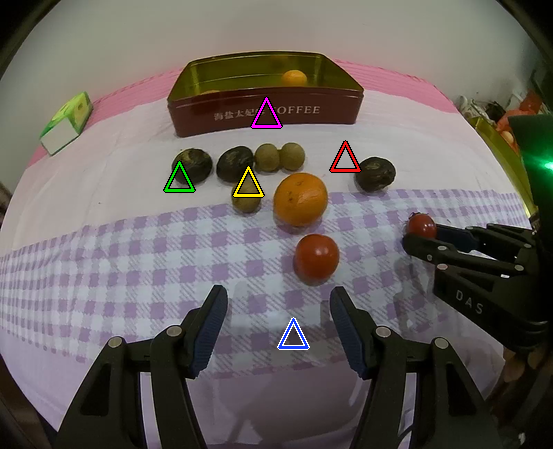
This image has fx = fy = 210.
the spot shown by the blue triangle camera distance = 13.6 centimetres
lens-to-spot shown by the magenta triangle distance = 21.8 centimetres
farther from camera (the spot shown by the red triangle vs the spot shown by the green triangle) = the spot shown by the red triangle
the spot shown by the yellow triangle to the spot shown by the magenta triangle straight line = 11.0 centimetres
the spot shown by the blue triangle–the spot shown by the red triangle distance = 18.3 centimetres
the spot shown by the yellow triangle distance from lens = 16.6 centimetres
